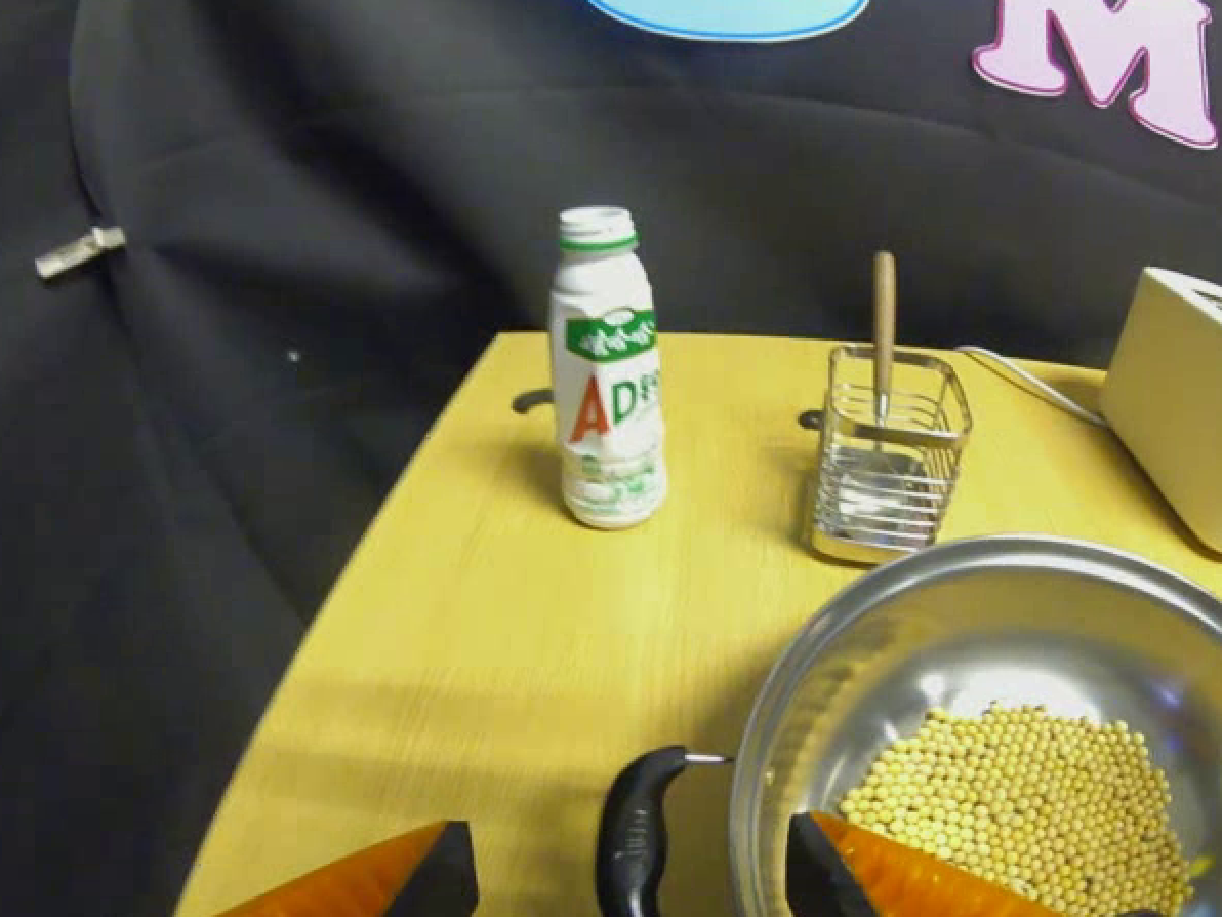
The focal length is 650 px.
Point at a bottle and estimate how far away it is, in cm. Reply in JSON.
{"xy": [601, 290], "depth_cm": 29.1}
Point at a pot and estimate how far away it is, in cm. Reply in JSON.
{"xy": [1011, 618], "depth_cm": 25.8}
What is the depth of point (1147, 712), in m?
0.23
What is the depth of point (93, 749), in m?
0.42
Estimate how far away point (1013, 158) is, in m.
0.50
